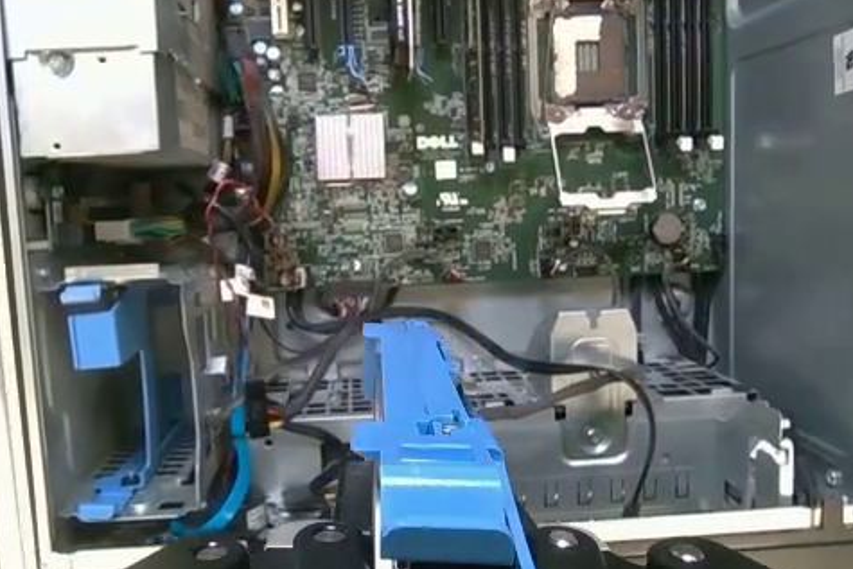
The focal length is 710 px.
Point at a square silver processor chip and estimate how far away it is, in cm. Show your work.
Pixel: (351, 139)
Endpoints: (316, 148), (385, 148)
Span in the image = 385 - 316 = 69 px
Actual span ≈ 4.4 cm
Depth = focal length × actual span / span in the image = 710 × 4.4 / 69 = 45.3 cm
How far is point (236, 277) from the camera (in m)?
0.427
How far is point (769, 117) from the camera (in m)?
0.429
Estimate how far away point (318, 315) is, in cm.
49.4
